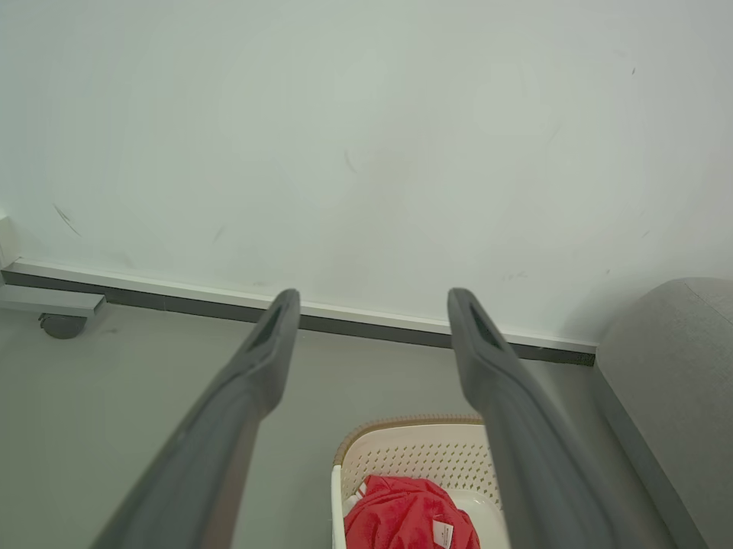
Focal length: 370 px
Seen from the camera, which is farther off, the point at 700,316 or the point at 95,274?
The point at 95,274.

Depth reading at the dark caster at 59,326? Round it.
0.60 meters.

So how far away from us is the point at 294,262 in this picture? Round it.
0.69 meters.

Compare the depth of the point at 547,113 and the point at 68,511. Which is farther?
The point at 547,113.

So how far away from us is the point at 722,60 in this picture? Round it.
0.56 meters.

How far into the scene is the point at 166,73, counting from the camera? Round it.
0.53 meters.

Give an estimate of the distance between the dark caster at 59,326 and the point at 166,73. Round it.
0.45 meters.

How far off is the point at 722,60 from the point at 68,511? Round it.
1.12 meters.

